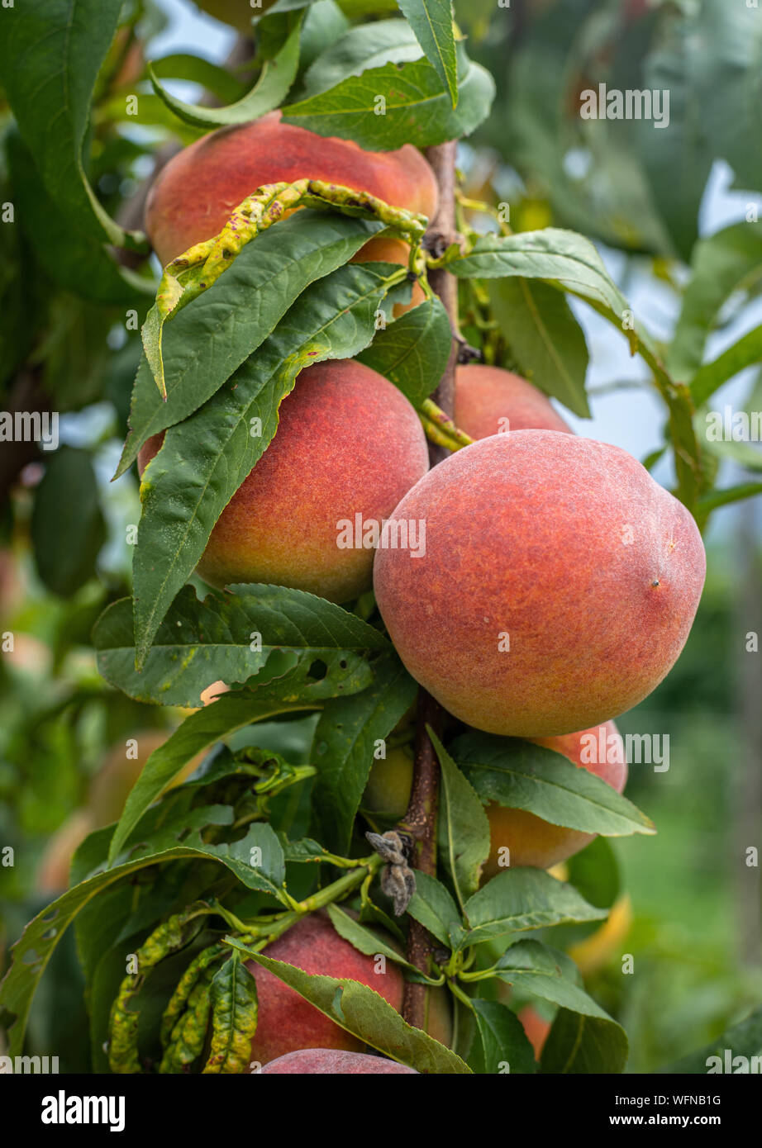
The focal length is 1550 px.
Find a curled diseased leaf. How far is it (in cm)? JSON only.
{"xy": [246, 230], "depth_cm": 36.3}
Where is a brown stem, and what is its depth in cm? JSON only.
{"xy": [428, 705], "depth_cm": 39.2}
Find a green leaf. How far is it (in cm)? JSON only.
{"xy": [232, 438], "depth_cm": 36.3}
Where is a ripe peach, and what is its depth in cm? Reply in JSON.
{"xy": [541, 582], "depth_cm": 34.7}
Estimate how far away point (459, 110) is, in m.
0.420
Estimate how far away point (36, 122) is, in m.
0.426
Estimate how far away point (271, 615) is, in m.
0.373
